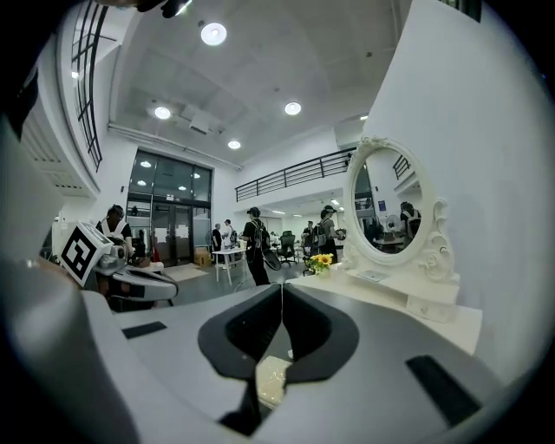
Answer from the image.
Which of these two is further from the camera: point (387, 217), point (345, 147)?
point (345, 147)
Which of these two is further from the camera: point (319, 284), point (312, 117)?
point (312, 117)
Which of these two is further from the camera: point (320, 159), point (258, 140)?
point (258, 140)
